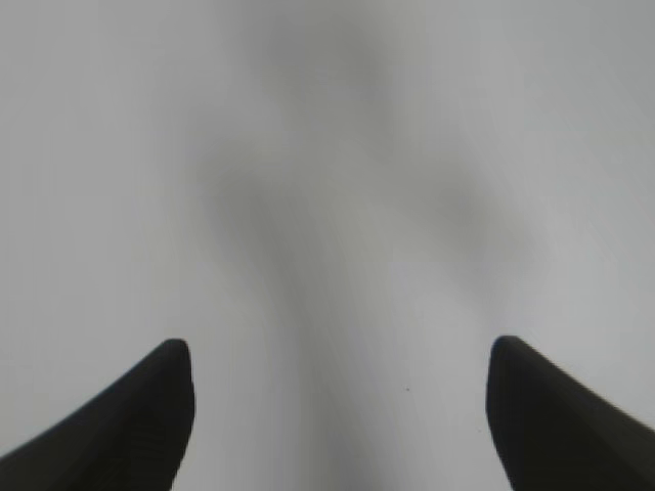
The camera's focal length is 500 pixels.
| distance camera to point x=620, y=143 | 21.1cm. |
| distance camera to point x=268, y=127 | 25.0cm. |
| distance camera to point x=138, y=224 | 27.7cm. |
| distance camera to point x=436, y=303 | 23.9cm. |
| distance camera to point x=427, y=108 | 22.9cm. |
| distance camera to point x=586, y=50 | 21.0cm. |
